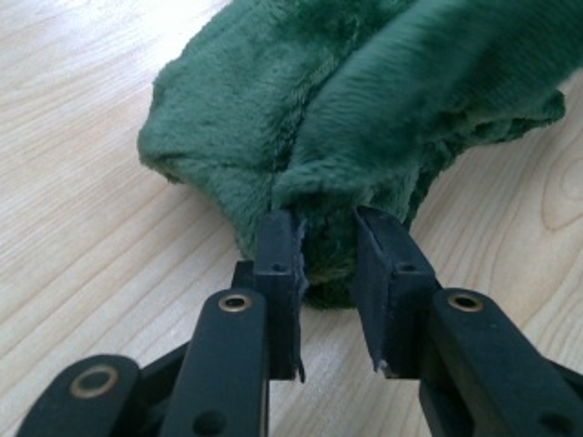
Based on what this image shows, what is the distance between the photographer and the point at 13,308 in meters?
0.136

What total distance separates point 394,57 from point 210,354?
0.087m

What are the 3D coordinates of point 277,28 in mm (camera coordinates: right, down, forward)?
(-4, -51, 105)

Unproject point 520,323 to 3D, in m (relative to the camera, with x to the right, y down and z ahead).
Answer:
(0.078, 0.036, 0.135)

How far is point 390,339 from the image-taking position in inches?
3.05

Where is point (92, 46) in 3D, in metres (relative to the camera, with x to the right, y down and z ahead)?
(-0.107, -0.092, 0.208)

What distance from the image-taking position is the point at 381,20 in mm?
101

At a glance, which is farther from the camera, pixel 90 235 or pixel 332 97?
pixel 90 235

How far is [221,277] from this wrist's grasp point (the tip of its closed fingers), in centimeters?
4.6

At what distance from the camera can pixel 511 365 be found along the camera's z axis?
56 mm

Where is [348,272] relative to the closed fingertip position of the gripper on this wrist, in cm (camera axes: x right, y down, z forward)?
(0.7, 0.6, -1.6)

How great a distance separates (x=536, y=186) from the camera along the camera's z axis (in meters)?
0.164

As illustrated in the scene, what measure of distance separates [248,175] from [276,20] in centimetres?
4.3

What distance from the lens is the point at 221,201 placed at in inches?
3.91

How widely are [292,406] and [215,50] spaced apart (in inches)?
4.20

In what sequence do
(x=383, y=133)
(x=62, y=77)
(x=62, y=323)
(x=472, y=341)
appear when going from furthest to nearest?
(x=62, y=77)
(x=62, y=323)
(x=383, y=133)
(x=472, y=341)

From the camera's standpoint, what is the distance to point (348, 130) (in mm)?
91

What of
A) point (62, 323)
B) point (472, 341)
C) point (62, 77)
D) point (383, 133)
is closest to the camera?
point (472, 341)

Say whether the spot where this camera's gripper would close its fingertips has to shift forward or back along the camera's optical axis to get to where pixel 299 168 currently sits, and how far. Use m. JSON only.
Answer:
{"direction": "back", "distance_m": 0.020}

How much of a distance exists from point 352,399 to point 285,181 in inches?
2.91

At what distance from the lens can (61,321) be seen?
0.439 feet

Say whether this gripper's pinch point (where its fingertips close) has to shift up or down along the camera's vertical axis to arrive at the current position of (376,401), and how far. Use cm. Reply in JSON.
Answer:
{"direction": "down", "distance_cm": 4.9}

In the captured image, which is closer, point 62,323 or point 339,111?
point 339,111

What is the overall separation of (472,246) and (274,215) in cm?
9.3

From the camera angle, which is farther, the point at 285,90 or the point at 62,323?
the point at 62,323

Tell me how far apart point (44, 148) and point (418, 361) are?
0.175 meters

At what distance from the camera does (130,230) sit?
152mm
